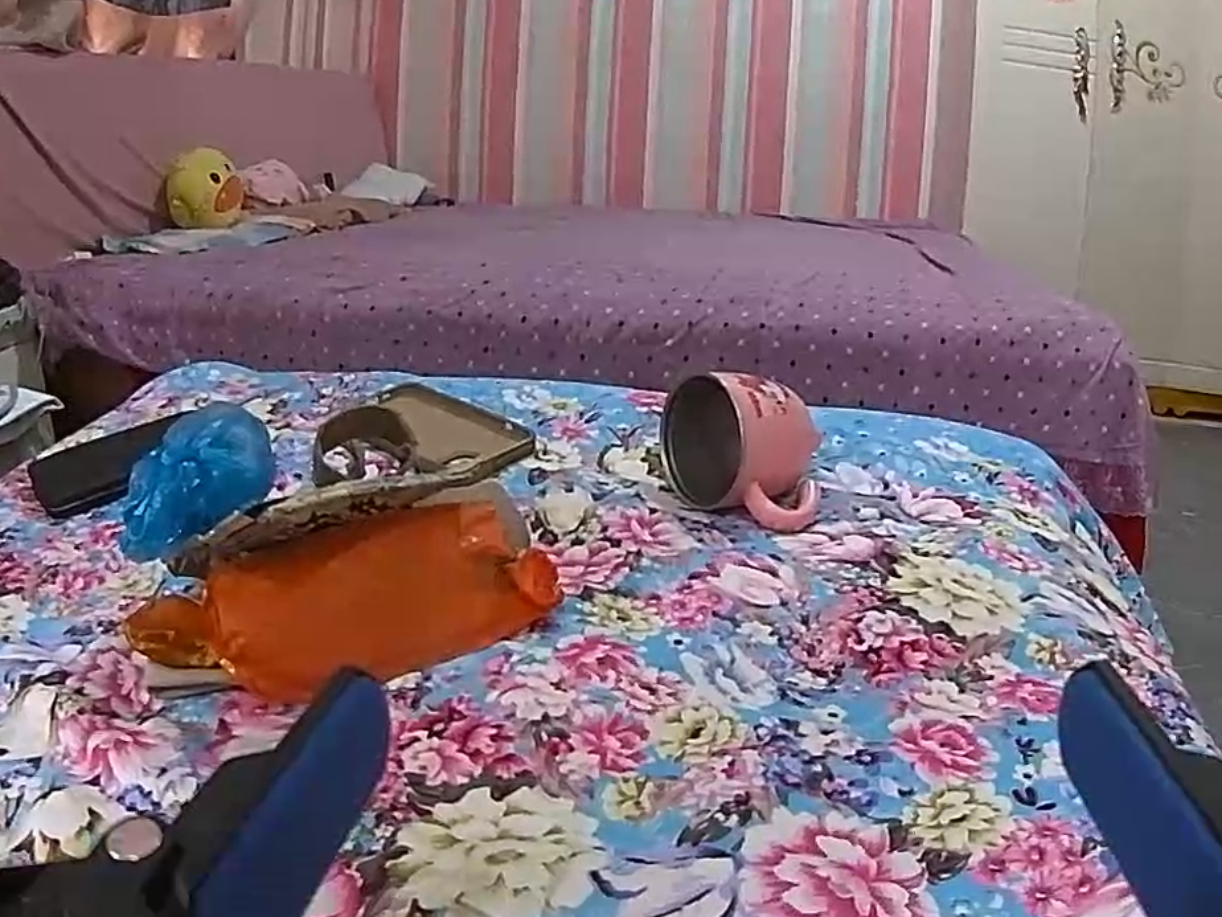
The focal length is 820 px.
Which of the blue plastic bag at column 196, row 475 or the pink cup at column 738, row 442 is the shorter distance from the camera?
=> the blue plastic bag
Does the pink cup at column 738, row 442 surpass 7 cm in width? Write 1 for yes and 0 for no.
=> 1
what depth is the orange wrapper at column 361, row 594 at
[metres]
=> 0.293 m
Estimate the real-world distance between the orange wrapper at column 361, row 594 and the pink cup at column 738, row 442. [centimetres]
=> 21.8 cm
